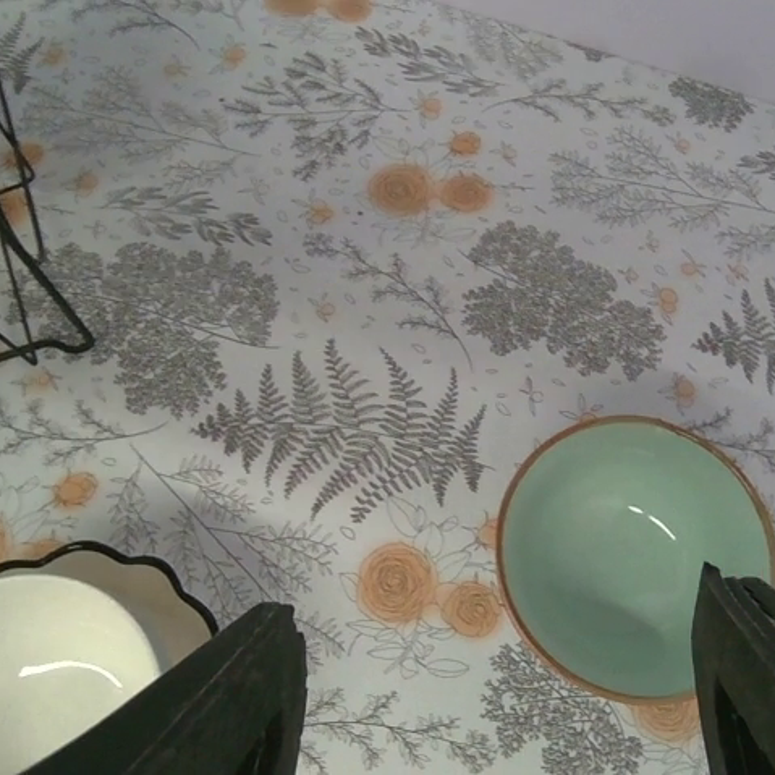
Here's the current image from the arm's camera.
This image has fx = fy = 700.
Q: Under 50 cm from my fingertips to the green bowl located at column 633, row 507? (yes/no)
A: yes
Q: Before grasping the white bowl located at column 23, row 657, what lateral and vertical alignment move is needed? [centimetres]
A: The move is 22 cm to the left and 18 cm down.
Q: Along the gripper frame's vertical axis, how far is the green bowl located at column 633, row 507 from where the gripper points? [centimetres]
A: The up/down offset of the green bowl located at column 633, row 507 from the tool axis, in the gripper frame, is 12 cm down.
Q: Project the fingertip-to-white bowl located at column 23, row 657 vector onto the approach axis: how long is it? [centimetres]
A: Around 16 cm forward.
